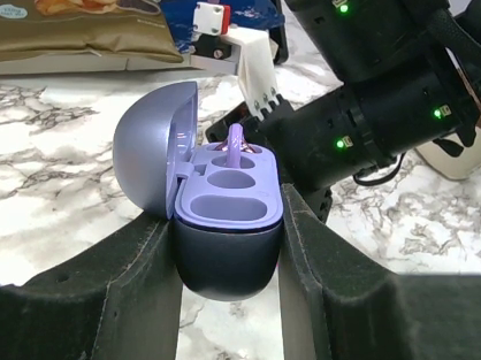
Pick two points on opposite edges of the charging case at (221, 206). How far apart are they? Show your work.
Real size ≈ 5.5 cm
Edge pixels: (147, 95), (269, 279)
Apparent size = √((269 - 147)² + (279 - 95)²) = 221 px
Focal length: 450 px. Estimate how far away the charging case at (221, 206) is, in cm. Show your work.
Depth = focal length × real size / apparent size = 450 × 5.5 / 221 = 11.2 cm
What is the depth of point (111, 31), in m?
0.46
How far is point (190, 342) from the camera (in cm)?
31.0
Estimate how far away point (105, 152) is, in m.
0.41
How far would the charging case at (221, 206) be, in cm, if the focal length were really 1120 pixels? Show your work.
Depth = focal length × real size / apparent size = 1120 × 5.5 / 221 = 27.9 cm
